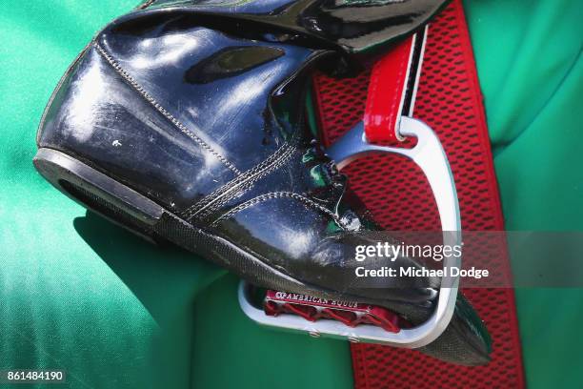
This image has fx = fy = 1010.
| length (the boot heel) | 80 millimeters |
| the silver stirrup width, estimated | 124 millimeters |
